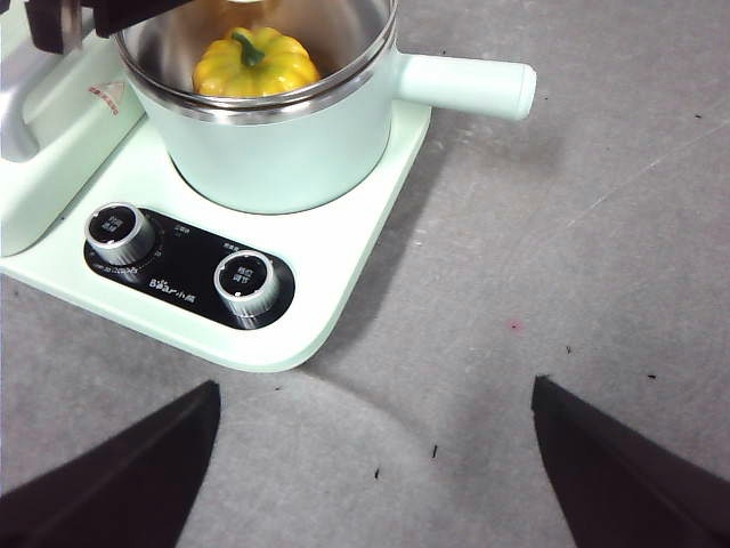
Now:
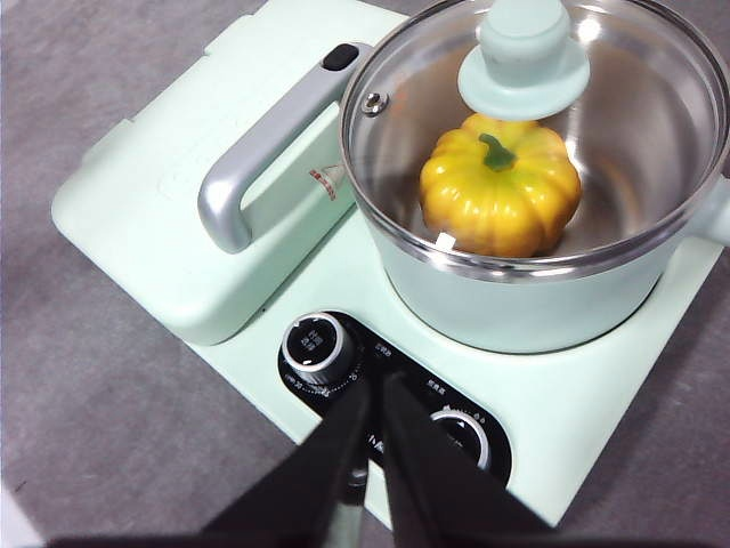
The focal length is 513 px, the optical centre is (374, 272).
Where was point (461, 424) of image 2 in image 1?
[251, 258]
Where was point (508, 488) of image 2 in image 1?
[295, 301]
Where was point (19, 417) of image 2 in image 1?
out of view
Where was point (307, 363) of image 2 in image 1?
[111, 242]
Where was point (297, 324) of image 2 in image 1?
[96, 214]
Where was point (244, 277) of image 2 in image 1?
[37, 183]
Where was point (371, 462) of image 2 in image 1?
[184, 310]
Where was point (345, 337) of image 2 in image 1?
[144, 220]
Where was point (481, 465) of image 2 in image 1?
[269, 280]
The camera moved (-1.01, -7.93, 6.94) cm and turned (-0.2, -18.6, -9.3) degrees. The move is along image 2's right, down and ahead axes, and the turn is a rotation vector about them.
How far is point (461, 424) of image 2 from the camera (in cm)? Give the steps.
In image 1: (251, 258)
Lens distortion: small
With the camera's turn undone = (251, 258) rotated by (0.2, 18.6, 9.3) degrees = (423, 251)
Shift in y = 251 - 424 = -173 px
Pixels from centre = 251 - 272 = -21 px
Depth = (focal length * move down - pixels from centre * move ahead) / shift = (513 * (-7.93) - (-21) * 6.94) / (-173) = (-4068.09 - (-145.74)) / (-173) = -3922.35 / (-173) = 22.7 cm
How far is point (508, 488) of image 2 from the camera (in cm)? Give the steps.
In image 1: (295, 301)
Lens distortion: small
With the camera's turn undone = (295, 301) rotated by (0.2, 18.6, 9.3) degrees = (459, 300)
Shift in y = 300 - 488 = -188 px
Pixels from centre = 300 - 272 = 28 px
Depth = (focal length * move down - pixels from centre * move ahead) / shift = (513 * (-7.93) - 28 * 6.94) / (-188) = (-4068.09 - 194.32) / (-188) = -4262.41 / (-188) = 22.7 cm
